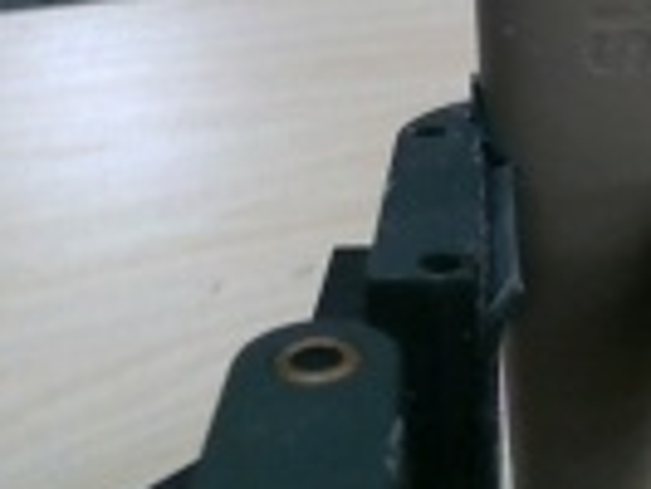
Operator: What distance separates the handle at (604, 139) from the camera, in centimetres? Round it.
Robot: 9 cm
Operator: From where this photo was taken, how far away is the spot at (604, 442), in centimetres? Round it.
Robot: 12 cm
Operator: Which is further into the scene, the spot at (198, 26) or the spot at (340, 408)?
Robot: the spot at (198, 26)
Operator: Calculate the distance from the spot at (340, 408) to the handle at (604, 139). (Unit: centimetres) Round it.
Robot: 4 cm
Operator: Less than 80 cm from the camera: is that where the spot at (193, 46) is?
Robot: yes
